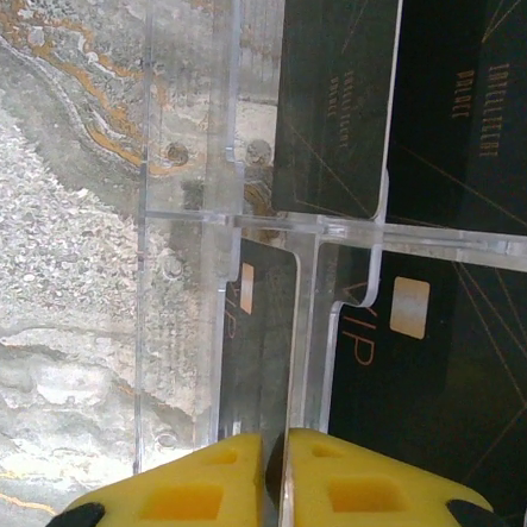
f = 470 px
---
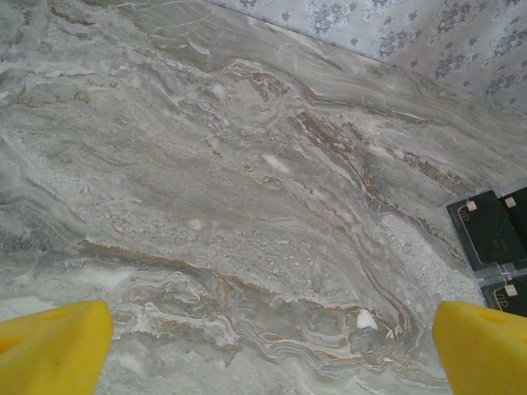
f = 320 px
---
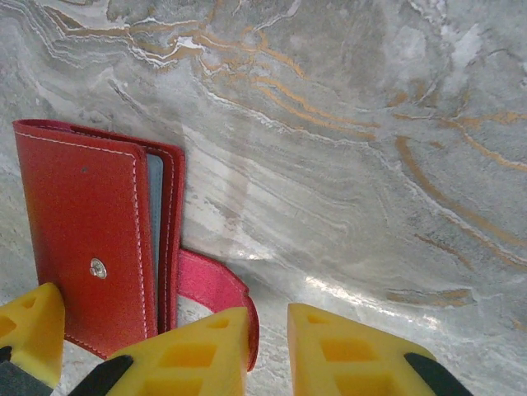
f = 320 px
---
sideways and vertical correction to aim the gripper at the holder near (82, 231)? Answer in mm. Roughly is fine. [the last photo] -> left 71mm and up 8mm
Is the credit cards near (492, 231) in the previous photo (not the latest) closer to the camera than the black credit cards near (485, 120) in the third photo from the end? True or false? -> false
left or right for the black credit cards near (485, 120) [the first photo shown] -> right
